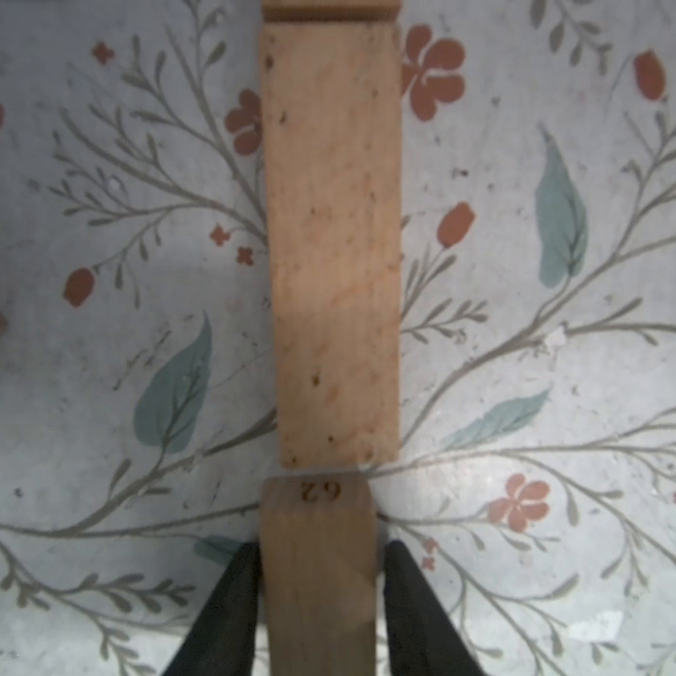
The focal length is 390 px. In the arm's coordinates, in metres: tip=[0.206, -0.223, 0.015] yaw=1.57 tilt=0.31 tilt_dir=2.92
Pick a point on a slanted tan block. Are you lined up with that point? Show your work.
Slanted tan block: pixel (316, 515)
Spot straight below the gripper: (318, 561)
Error right in the image ≈ -0.001 m
Error up in the image ≈ 0.019 m
Image right, in the arm's axes = (cos(yaw), sin(yaw)) = (cos(1.57), sin(1.57)) = (0.001, 1.000)
Image up, in the arm's axes = (-sin(yaw), cos(yaw)) = (-1.000, 0.001)
Move = error right * image right + error up * image up = -0.001 * (0.001, 1.000) + 0.019 * (-1.000, 0.001) = (-0.019, -0.001) m
New position = tip + move = (0.206, -0.223) + (-0.019, -0.001) = (0.187, -0.224) m
Length of the move = sqrt((-0.019)^2 + (-0.001)^2) = 0.019 m
Lined up (within 0.02 m)? 0.019 < 0.02, so yes
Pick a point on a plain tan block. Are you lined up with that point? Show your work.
Plain tan block: pixel (331, 113)
Spot straight below the gripper: (318, 561)
Error right in the image ≈ 0.002 m
Error up in the image ≈ 0.091 m
Image right, in the arm's axes = (cos(yaw), sin(yaw)) = (cos(1.57), sin(1.57)) = (0.001, 1.000)
Image up, in the arm's axes = (-sin(yaw), cos(yaw)) = (-1.000, 0.001)
Move = error right * image right + error up * image up = 0.002 * (0.001, 1.000) + 0.091 * (-1.000, 0.001) = (-0.091, 0.002) m
New position = tip + move = (0.206, -0.223) + (-0.091, 0.002) = (0.115, -0.221) m
Length of the move = sqrt((-0.091)^2 + 0.002^2) = 0.091 m
Lined up (within 0.02 m)? 0.091 >= 0.02, so no
